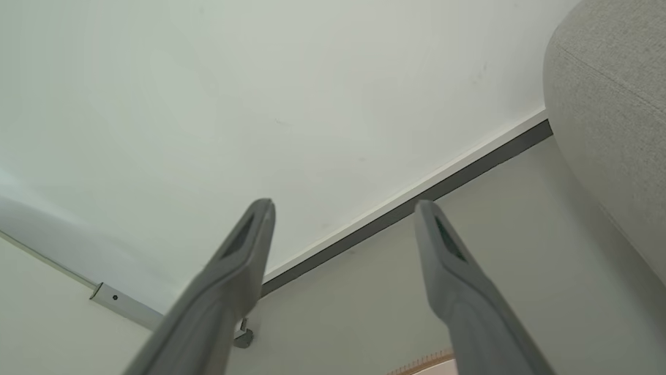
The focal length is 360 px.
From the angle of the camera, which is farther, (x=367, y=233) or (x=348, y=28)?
(x=367, y=233)

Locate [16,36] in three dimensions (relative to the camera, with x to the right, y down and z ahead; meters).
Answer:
(-0.584, -0.277, 0.660)

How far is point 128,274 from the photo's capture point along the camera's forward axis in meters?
1.068

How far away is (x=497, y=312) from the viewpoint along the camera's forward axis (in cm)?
7.0

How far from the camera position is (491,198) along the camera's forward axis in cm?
72.7

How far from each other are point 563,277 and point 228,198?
0.700 metres

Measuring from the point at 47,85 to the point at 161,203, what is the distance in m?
0.331

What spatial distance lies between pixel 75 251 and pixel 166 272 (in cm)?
25.0

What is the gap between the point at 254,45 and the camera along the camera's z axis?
648 millimetres

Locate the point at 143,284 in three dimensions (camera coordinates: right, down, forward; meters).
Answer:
(-0.572, 0.292, 1.096)

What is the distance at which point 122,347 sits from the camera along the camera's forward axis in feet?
2.816

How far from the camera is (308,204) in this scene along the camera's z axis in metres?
0.868

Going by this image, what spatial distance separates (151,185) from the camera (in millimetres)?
860

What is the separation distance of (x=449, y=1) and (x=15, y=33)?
0.779 metres

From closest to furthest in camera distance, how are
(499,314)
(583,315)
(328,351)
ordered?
(499,314) → (583,315) → (328,351)

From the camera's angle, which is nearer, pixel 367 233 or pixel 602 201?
pixel 602 201

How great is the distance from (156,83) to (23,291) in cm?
53.1

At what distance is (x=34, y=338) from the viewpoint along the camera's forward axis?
2.413 ft

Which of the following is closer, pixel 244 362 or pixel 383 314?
pixel 383 314

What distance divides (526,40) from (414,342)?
0.572 metres

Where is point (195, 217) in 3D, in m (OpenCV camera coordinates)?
(-0.344, 0.076, 0.915)

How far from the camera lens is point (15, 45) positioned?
670 mm

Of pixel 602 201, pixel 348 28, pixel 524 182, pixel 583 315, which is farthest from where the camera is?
pixel 524 182
